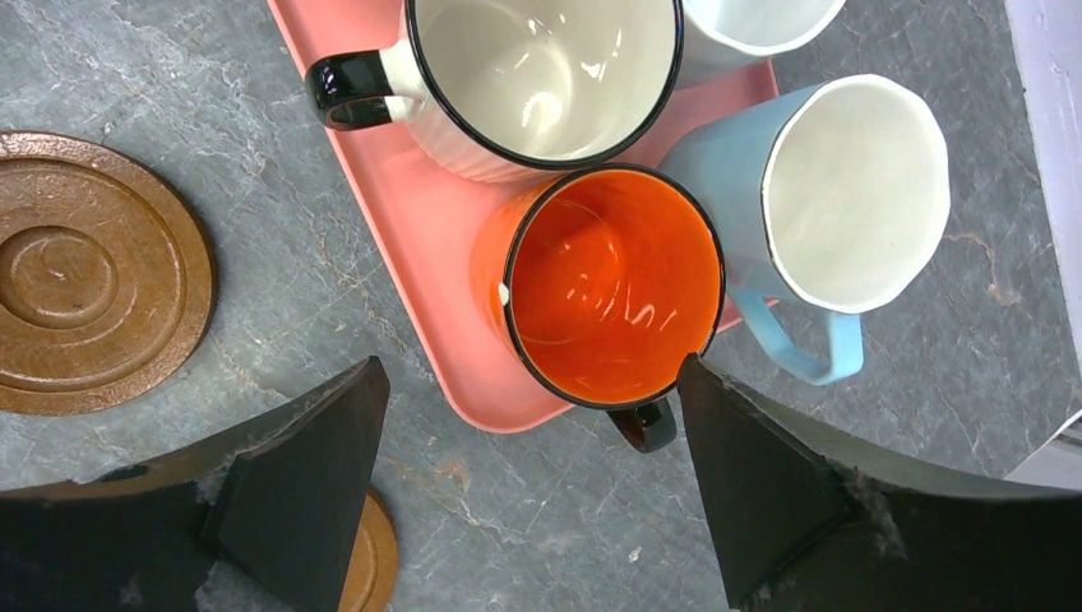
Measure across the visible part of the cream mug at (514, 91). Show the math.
Real span ≈ 11.7 cm
Endpoints: (310, 91), (671, 91)
Apparent span = 671 - 310 = 361 px
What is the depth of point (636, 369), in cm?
24.0
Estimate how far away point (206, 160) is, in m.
0.229
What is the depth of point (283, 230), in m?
0.242
